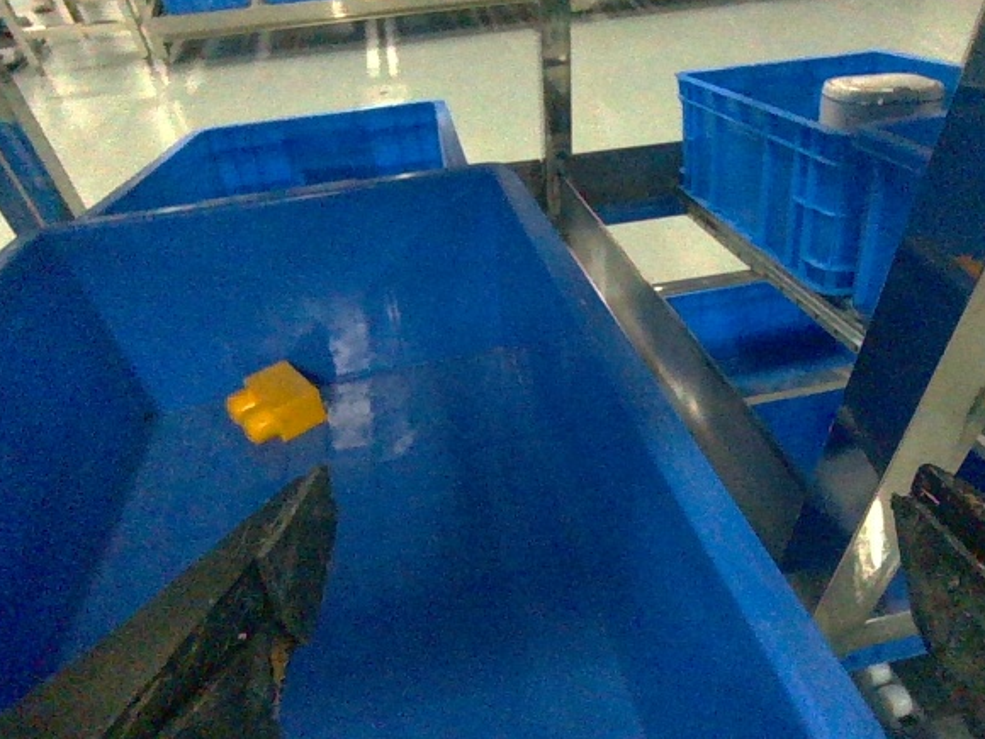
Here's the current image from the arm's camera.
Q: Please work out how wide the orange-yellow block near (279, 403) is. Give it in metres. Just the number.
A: 0.062
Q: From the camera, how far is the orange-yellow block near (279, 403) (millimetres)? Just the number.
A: 518
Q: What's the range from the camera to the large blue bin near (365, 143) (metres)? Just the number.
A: 0.913
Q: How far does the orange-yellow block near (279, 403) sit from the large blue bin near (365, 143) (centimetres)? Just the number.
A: 50.7
